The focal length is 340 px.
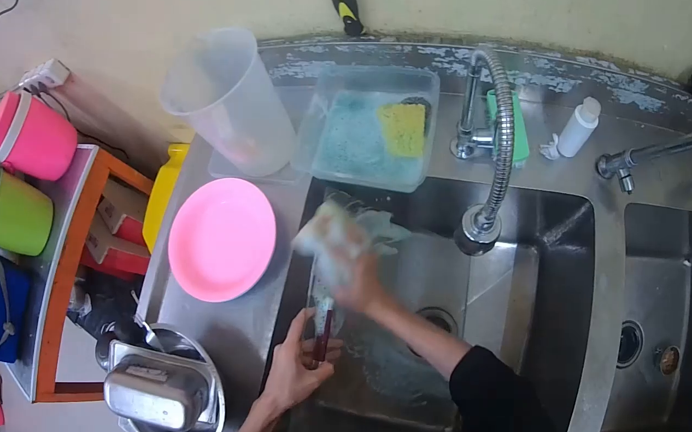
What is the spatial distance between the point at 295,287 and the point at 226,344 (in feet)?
0.475

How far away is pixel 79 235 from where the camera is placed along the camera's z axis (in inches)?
29.33

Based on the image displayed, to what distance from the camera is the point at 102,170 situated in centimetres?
77.8

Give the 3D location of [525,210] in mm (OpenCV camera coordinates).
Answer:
(452, -7, 764)

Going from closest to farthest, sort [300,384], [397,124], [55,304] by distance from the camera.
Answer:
[300,384] → [397,124] → [55,304]

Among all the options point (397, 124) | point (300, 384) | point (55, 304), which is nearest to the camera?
point (300, 384)

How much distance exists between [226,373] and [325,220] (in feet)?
0.951

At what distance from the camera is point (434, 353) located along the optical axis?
41.6 cm

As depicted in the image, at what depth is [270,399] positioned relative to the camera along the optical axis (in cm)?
34.9

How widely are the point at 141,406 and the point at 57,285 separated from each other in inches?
24.75

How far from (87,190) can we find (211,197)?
57.2 cm

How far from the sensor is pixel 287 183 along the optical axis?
0.535 meters

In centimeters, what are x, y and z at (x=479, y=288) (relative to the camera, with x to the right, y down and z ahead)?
(30.5, 17.0, 71.7)

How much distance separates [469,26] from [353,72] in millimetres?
214

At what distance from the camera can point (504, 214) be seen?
74.6 centimetres

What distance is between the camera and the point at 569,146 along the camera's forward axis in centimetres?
42.7

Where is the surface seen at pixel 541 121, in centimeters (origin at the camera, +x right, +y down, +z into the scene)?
(33.1, -15.1, 48.0)

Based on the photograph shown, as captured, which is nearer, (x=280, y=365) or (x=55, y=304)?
(x=280, y=365)

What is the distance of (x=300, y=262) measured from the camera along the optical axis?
496mm

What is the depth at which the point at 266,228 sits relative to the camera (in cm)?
48.2

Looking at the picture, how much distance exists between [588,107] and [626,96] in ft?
0.462
